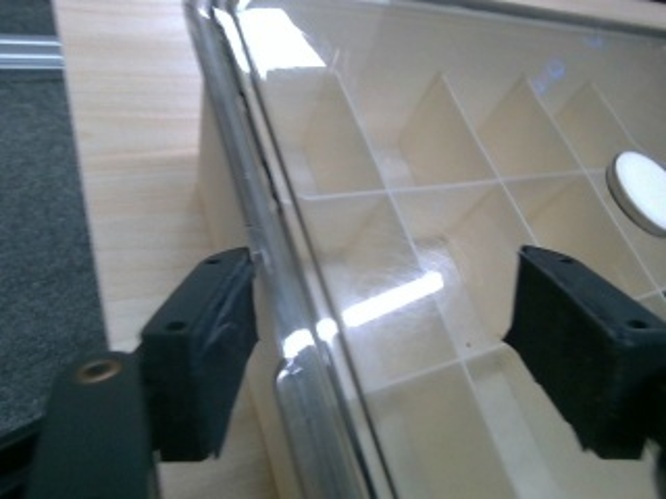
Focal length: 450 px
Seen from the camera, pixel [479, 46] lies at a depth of 20.6 cm.
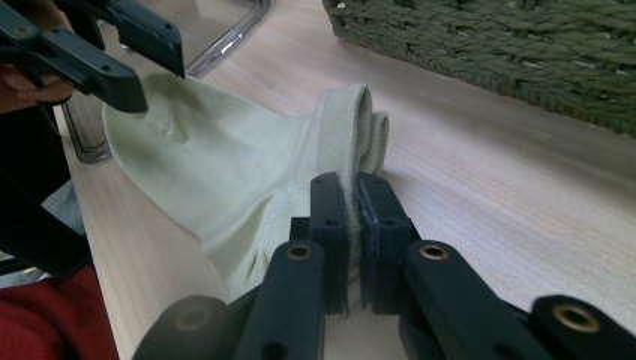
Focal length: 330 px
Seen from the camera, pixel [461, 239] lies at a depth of 11.6 cm.
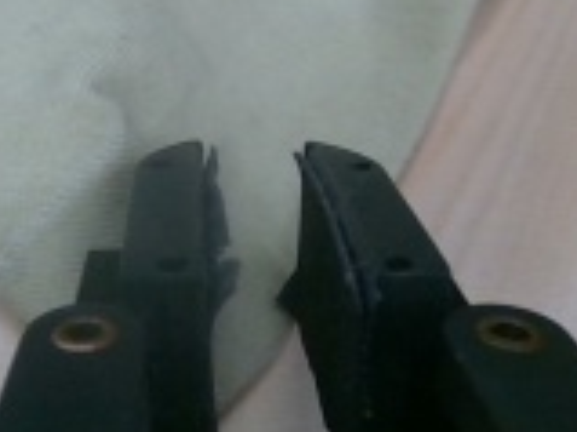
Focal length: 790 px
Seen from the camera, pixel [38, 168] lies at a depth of 9.2 cm.
